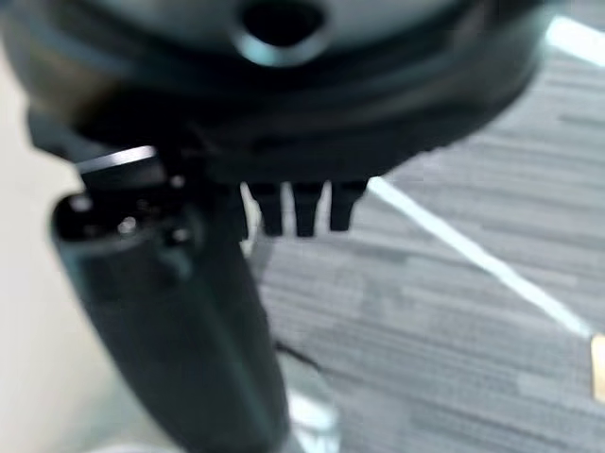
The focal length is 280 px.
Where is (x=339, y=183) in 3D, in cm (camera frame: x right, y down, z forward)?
(1.4, -1.9, 10.4)

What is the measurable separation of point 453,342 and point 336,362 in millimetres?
231

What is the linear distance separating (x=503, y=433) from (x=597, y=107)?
753 millimetres

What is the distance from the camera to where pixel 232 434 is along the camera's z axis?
118mm

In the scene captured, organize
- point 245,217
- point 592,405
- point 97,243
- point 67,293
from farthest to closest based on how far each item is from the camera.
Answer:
point 592,405 > point 67,293 > point 245,217 > point 97,243

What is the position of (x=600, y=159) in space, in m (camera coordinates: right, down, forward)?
(0.658, -0.169, 0.619)

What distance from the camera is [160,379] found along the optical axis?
0.088m

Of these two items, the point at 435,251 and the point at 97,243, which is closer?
the point at 97,243

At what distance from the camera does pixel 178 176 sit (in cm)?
6.7

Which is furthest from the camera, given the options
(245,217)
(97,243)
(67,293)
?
(67,293)

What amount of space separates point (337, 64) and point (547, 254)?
72.7cm

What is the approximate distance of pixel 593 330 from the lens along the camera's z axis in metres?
0.515

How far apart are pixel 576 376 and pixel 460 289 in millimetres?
229

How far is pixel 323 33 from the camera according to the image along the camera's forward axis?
4.5cm

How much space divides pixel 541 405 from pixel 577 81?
748mm

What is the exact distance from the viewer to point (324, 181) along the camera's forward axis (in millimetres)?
80

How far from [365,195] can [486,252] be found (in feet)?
0.937

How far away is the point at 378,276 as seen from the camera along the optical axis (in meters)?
0.621

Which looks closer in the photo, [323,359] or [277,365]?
[277,365]

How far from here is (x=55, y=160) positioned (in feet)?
1.116

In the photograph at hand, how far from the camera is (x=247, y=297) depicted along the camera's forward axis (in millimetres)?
95

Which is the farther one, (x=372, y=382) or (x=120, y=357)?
(x=372, y=382)

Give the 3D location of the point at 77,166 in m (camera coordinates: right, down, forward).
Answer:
(-0.049, -0.015, 0.063)
